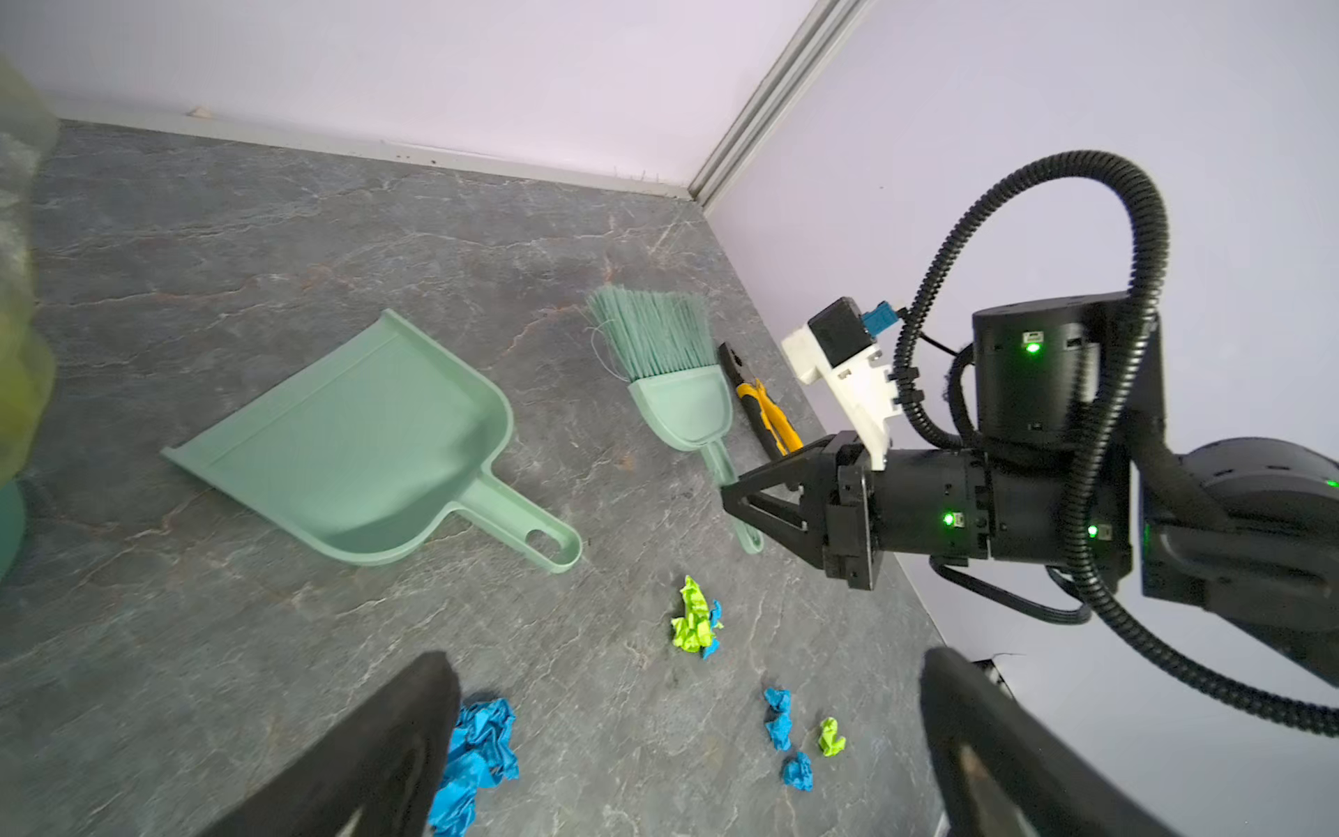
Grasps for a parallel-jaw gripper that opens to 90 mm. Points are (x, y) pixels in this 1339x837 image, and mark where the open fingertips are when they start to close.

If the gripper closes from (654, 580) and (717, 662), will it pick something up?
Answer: Yes

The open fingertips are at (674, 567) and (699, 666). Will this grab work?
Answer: Yes

